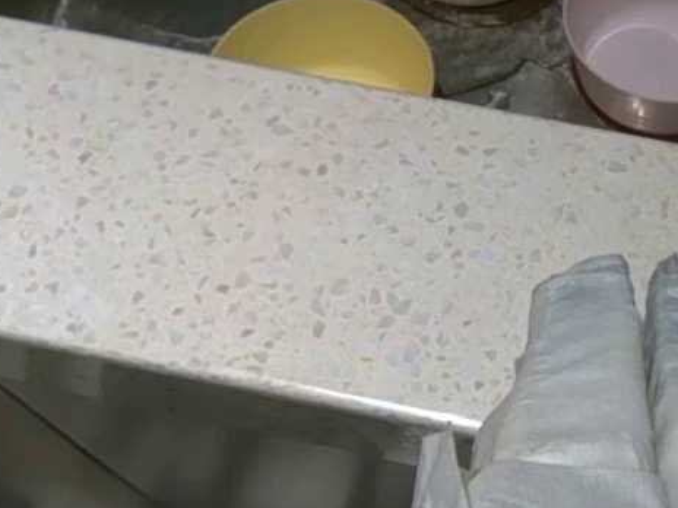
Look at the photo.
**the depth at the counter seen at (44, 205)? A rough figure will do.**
It's 0.29 meters away.

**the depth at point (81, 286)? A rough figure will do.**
It's 0.27 meters away.

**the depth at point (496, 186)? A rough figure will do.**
It's 0.27 meters away.

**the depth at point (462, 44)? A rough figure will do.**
It's 0.59 meters away.

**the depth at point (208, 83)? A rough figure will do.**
It's 0.30 meters away.

